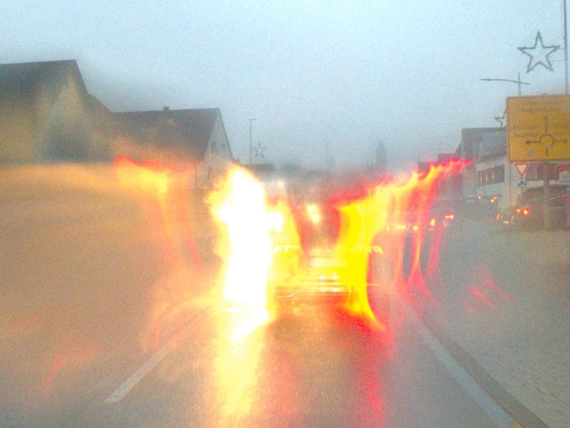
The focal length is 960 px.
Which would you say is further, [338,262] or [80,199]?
[80,199]

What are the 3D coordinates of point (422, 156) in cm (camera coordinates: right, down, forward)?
(331, -130, 2299)

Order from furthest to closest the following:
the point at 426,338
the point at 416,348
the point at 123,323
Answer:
the point at 123,323, the point at 426,338, the point at 416,348

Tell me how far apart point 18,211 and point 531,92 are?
50248 millimetres

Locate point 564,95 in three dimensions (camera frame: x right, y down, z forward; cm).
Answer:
(658, -267, 2251)

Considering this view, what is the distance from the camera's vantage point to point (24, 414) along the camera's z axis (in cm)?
768

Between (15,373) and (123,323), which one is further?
(123,323)

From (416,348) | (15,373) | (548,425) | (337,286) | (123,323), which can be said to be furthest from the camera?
(123,323)

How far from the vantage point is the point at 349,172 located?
43.3ft

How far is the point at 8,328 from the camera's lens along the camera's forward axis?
14.5 metres

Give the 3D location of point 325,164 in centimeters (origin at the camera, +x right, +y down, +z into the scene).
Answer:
(55, -65, 1314)

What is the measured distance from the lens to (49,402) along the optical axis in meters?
8.10

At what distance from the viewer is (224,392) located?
8.56 m

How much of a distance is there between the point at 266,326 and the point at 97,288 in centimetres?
812

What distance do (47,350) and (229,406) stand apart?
423cm

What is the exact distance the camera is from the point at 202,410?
768 centimetres

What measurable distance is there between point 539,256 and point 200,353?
42.8 feet

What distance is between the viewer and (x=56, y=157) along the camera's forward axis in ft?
228

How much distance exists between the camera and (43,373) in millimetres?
9660

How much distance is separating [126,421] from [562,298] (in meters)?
10.1

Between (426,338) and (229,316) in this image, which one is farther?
(229,316)

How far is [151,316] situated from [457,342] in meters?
5.24

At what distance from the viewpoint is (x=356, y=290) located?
13.0 m
